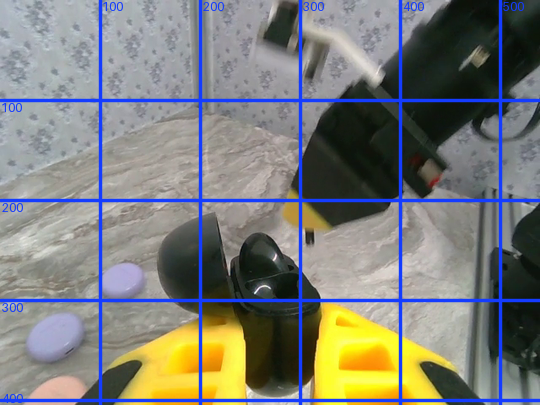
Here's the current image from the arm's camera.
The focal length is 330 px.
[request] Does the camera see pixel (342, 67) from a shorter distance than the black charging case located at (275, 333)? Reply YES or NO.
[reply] NO
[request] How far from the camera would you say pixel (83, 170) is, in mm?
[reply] The camera is 592 mm from pixel (83, 170).
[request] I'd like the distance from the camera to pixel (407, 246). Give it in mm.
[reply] Looks like 506 mm.
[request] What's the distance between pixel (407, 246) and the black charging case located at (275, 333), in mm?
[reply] They're about 480 mm apart.
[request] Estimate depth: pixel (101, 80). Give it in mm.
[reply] That's 656 mm.
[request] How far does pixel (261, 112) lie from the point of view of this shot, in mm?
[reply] About 869 mm.
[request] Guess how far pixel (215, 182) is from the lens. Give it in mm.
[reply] Somewhere near 599 mm.
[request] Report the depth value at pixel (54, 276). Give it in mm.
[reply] Looks like 401 mm.
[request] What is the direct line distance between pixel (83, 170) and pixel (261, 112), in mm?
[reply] Roughly 452 mm.
